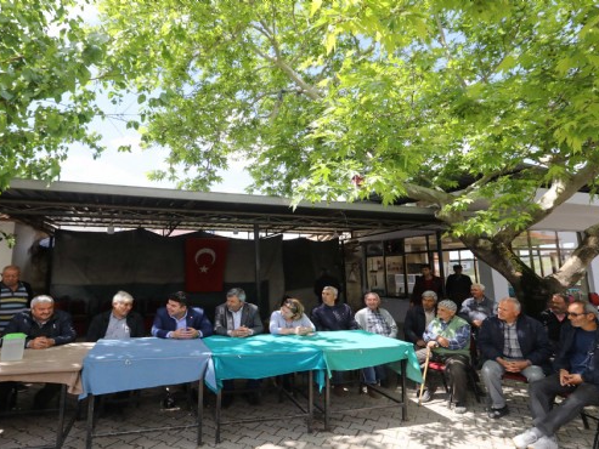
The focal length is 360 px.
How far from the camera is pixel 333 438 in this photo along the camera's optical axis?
340cm

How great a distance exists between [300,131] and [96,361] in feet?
19.9

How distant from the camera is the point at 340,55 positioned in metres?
8.06

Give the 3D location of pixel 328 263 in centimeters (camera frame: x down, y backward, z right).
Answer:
(93, -862, 65)

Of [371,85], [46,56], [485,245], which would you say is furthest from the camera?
[485,245]

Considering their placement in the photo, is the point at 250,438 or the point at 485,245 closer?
the point at 250,438

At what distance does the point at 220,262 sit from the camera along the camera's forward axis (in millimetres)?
7223

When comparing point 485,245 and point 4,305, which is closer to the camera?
point 4,305

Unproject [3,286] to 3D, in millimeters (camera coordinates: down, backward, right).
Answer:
(748, -4030, -3541)

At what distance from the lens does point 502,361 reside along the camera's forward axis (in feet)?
13.8

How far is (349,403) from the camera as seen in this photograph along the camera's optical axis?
4.34 metres

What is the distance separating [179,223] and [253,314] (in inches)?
137

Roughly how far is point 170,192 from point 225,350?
2.16 m

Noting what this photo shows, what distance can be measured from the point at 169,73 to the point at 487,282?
8.16 m

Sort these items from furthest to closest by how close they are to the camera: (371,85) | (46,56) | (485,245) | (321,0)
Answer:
(485,245) > (371,85) > (46,56) > (321,0)

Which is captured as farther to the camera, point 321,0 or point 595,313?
point 595,313

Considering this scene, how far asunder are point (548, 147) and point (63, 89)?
205 inches

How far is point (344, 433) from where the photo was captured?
3510mm

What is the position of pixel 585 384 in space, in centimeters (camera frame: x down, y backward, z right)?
(144, -355, 256)

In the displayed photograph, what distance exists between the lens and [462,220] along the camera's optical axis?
19.3 feet

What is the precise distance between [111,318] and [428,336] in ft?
12.7

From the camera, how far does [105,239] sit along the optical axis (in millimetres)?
6328

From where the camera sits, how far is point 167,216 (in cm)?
592
